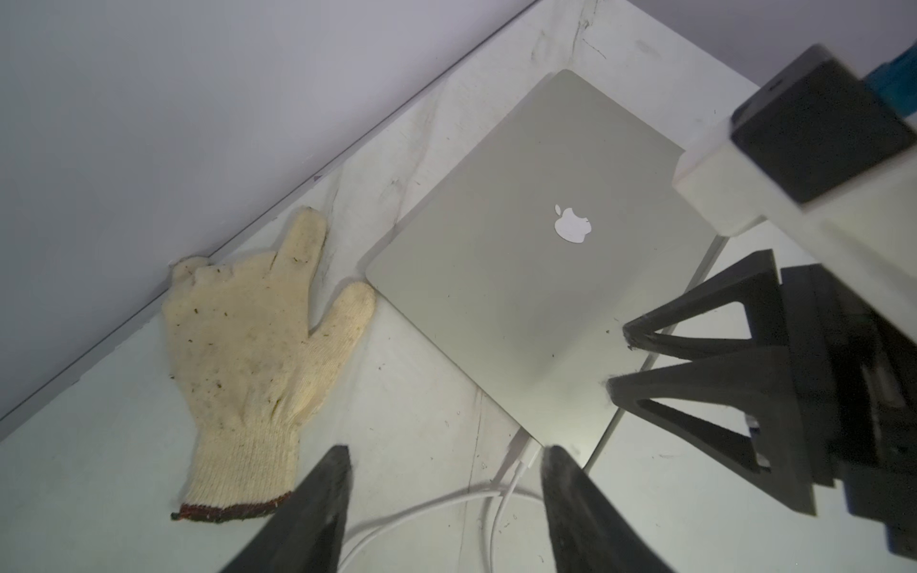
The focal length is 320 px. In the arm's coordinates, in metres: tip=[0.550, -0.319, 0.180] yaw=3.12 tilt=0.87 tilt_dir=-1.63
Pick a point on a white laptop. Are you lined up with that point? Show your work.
White laptop: pixel (555, 237)
Spot straight below the gripper: (443, 443)
Offset right in the image ≈ 0.099 m
Offset up in the image ≈ 0.158 m
Image right, in the arm's axes = (cos(yaw), sin(yaw)) = (cos(3.12), sin(3.12)) = (-1.000, 0.022)
Image up, in the arm's axes = (-sin(yaw), cos(yaw)) = (-0.022, -1.000)
Move = offset right × image right + offset up × image up = 0.099 × (-1.000, 0.022) + 0.158 × (-0.022, -1.000) = (-0.102, -0.156) m
Goal = tip + move = (0.550, -0.319) + (-0.102, -0.156) = (0.448, -0.475) m
Length of the move = √((-0.102)² + (-0.156)²) = 0.186 m
Lined up (within 0.02 m)? 0.186 ≥ 0.02, so no
